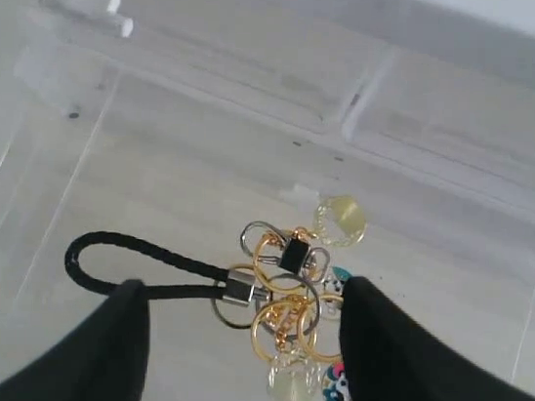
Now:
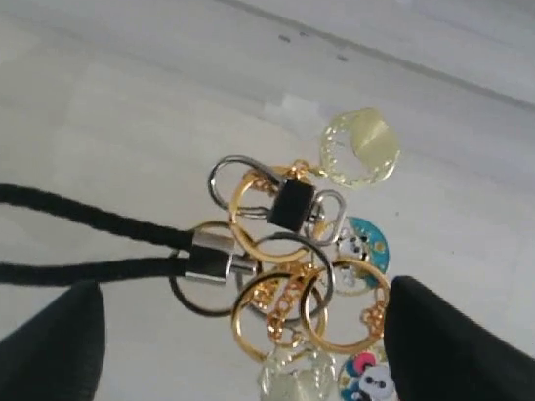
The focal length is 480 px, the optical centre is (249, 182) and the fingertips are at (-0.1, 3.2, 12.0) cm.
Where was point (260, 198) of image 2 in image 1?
[273, 250]
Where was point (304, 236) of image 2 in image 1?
[301, 277]
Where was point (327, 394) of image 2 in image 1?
[314, 391]
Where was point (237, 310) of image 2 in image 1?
[255, 325]
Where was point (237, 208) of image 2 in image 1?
[258, 256]
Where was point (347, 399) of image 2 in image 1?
[327, 396]
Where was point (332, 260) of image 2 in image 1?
[320, 294]
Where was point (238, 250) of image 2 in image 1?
[258, 284]
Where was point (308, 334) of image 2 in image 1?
[302, 345]
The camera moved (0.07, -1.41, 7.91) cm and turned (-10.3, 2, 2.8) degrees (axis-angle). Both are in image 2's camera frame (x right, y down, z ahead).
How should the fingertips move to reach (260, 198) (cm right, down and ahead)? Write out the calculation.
Same point in image 1: (273, 250)
Lens distortion: small
Corrected for the turn = (273, 250) rotated by (10.3, -2, -2.8) degrees = (257, 162)
Parallax in y = 162 - 198 = -36 px
Pixels from centre = 162 - 182 = -20 px
Depth = (focal length * move down - pixels from centre * move ahead) / parallax = (480 * (-1.41) - (-20) * 7.91) / (-36) = (-676.8 - (-158.2)) / (-36) = -518.6 / (-36) = 14.4 cm
Right of the camera = (x - centre x) * depth / focal length = (260 - 249) * 14.4 / 480 = 0.3 cm
Down from the camera = (y - centre y) * depth / focal length = (198 - 182) * 14.4 / 480 = 0.5 cm
From the fingertips = (right, down, depth) - fingertips = (0.3, 0.5, 14.4) - (-0.1, 3.2, 12.0) = (0.4, -2.7, 2.4) cm
Would the fingertips close on that exact spot? no
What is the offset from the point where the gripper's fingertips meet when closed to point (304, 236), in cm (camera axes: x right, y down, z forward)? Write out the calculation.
Same point in image 1: (301, 277)
Lens distortion: small
Corrected for the turn = (301, 277) rotated by (10.3, -2, -2.8) degrees = (286, 187)
Parallax in y = 187 - 236 = -49 px
Pixels from centre = 187 - 182 = 5 px
Depth = (focal length * move down - pixels from centre * move ahead) / parallax = (480 * (-1.41) - 5 * 7.91) / (-49) = (-676.8 - 39.55) / (-49) = -716.35 / (-49) = 14.6 cm
Right of the camera = (x - centre x) * depth / focal length = (304 - 249) * 14.6 / 480 = 1.7 cm
Down from the camera = (y - centre y) * depth / focal length = (236 - 182) * 14.6 / 480 = 1.6 cm
From the fingertips = (right, down, depth) - fingertips = (1.7, 1.6, 14.6) - (-0.1, 3.2, 12.0) = (1.8, -1.6, 2.6) cm
Would the fingertips close on that exact spot? no
